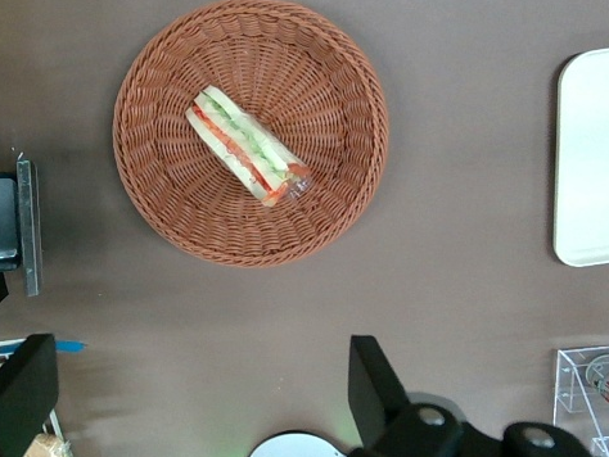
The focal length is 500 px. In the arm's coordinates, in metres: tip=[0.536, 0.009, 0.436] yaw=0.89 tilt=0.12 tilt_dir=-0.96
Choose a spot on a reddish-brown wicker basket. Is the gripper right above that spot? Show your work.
Reddish-brown wicker basket: at (273, 54)
Spot straight below the gripper: (240, 141)
Error right in the image ≈ 0.035 m
Error up in the image ≈ 0.081 m
Image right, in the arm's axes = (cos(yaw), sin(yaw)) = (cos(0.89), sin(0.89)) = (0.629, 0.777)
Image up, in the arm's axes = (-sin(yaw), cos(yaw)) = (-0.777, 0.629)
Move = error right × image right + error up × image up = 0.035 × (0.629, 0.777) + 0.081 × (-0.777, 0.629) = (-0.041, 0.078) m
Target = tip + move = (0.536, 0.009) + (-0.041, 0.078) = (0.495, 0.087) m
Distance to move = √((-0.041)² + 0.078²) = 0.088 m
Lined up (within 0.02 m)? 0.088 ≥ 0.02, so no
